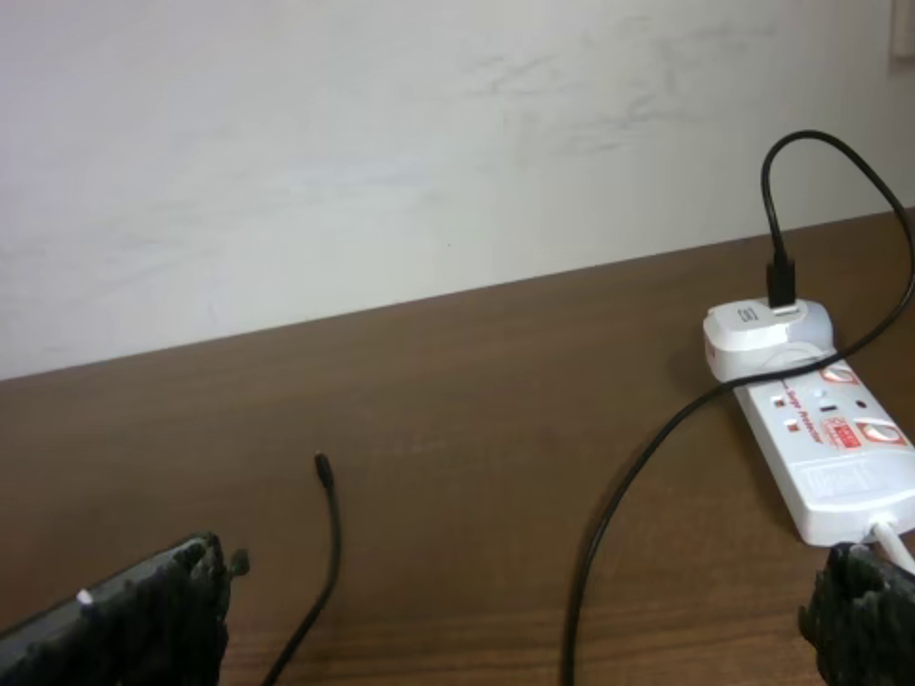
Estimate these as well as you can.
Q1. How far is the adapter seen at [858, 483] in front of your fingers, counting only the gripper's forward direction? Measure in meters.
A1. The adapter seen at [858, 483] is 0.161 m ahead.

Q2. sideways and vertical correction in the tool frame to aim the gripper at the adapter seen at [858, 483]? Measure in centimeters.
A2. Go 15.1 cm to the right and 10.6 cm down.

